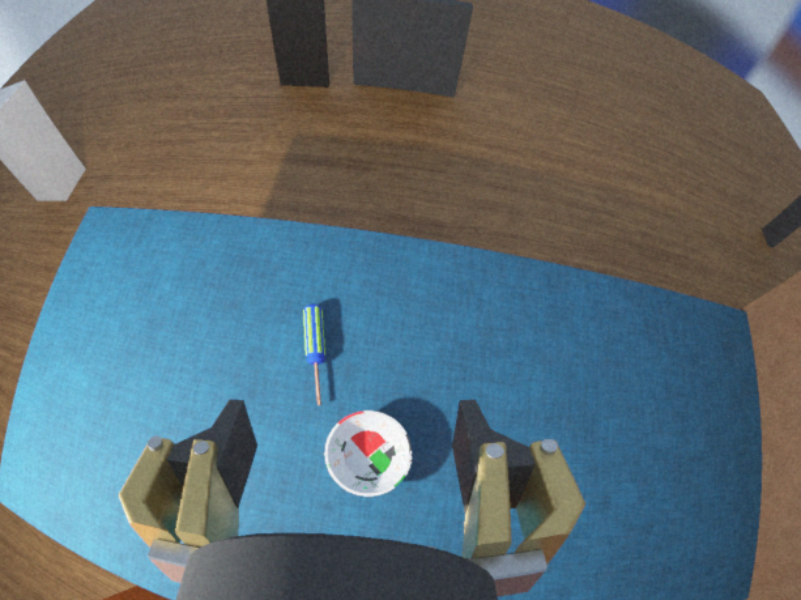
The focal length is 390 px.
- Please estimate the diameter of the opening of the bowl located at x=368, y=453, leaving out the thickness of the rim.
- 83 mm
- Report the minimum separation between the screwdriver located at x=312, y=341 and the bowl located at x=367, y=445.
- 36 mm
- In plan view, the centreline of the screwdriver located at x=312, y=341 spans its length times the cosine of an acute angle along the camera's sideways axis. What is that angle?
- 82°
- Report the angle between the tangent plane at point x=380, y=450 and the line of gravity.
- 90°
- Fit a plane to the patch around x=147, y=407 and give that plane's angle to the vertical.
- 90°
